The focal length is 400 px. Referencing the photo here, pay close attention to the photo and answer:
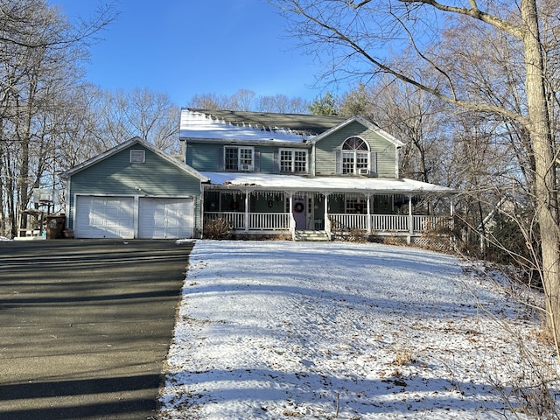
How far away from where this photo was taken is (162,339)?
20.8 ft

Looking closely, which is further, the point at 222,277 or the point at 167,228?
the point at 167,228

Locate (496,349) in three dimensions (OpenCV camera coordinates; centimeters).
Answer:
(396, 255, 725)

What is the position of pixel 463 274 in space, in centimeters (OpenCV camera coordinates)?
(623, 219, 1349)

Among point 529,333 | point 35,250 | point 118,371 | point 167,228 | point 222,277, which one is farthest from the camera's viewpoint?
point 167,228

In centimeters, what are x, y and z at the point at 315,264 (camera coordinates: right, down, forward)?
(110, 169, 1229)

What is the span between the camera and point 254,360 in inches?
217

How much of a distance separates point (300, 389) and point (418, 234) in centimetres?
1663

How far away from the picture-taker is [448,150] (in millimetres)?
27484

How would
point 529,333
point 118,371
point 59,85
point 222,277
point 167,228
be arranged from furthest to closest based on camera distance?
point 59,85 > point 167,228 > point 222,277 > point 529,333 > point 118,371

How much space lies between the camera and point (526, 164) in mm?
9430

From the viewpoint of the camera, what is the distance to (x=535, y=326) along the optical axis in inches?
351

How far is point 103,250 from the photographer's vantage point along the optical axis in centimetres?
1370

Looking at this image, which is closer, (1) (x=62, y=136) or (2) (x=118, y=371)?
(2) (x=118, y=371)

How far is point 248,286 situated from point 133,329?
3073 mm

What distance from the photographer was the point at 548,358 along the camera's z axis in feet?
23.0

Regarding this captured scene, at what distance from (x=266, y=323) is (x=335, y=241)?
41.1 ft

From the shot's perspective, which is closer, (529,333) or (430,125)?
(529,333)

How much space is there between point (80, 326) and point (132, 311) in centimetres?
107

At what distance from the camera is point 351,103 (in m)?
36.3

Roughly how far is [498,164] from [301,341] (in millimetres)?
6646

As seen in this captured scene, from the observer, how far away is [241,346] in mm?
6008

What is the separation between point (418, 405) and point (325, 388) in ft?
3.76
